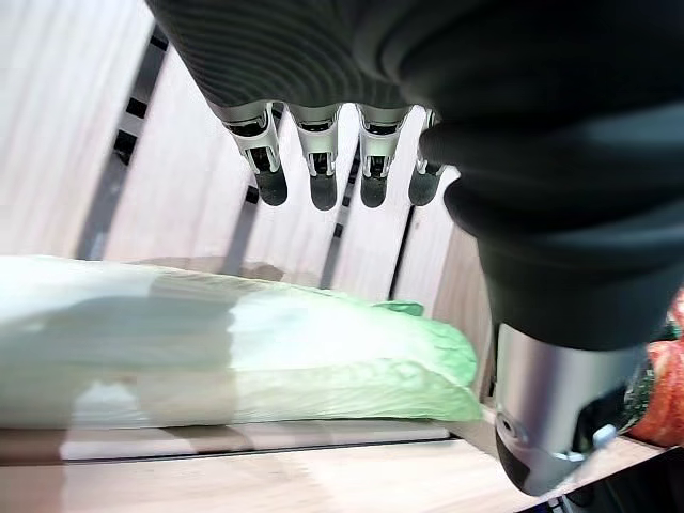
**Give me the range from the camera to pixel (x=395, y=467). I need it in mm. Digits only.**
176

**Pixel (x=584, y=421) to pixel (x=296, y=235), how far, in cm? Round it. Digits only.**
22

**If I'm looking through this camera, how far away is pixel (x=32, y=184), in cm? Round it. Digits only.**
17

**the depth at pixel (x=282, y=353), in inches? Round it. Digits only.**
6

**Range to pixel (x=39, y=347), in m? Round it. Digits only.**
0.11

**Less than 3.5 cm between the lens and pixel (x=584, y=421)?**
No.

